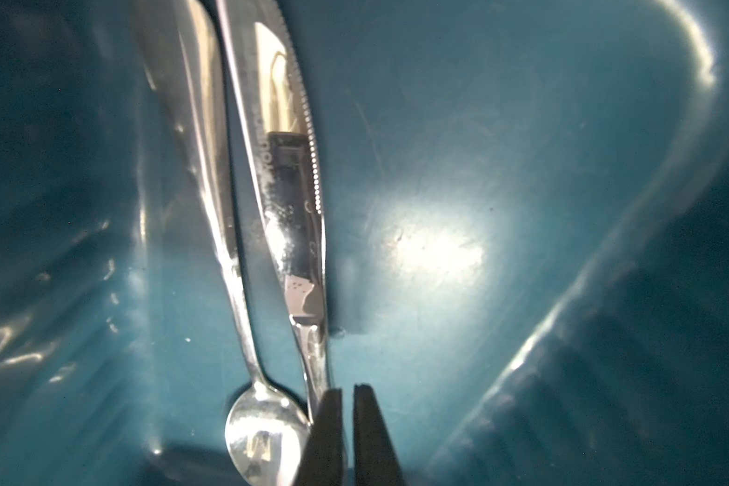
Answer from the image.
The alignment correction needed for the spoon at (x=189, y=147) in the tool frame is 1.5 in to the left and 2.7 in up.
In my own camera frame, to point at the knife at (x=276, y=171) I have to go up.
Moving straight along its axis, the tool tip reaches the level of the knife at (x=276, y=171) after 0.5 in.
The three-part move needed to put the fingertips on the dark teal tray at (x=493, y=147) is 1.5 in to the right, 2.7 in up and 0.6 in forward.
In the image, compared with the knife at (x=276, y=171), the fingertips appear lower.
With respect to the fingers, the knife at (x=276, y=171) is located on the left.
